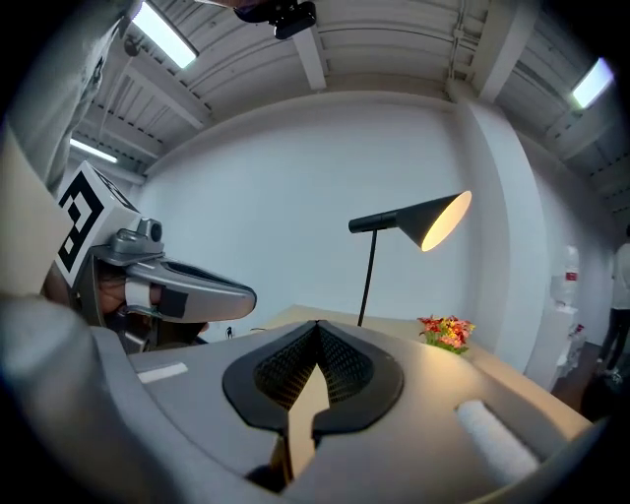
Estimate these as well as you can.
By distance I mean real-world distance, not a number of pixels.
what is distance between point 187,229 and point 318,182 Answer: Approximately 1487 mm
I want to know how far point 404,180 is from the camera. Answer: Approximately 857 mm
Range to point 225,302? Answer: Approximately 99 mm
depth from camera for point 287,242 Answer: Approximately 999 mm
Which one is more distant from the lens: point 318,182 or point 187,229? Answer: Point 187,229
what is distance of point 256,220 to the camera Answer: Approximately 1081 mm
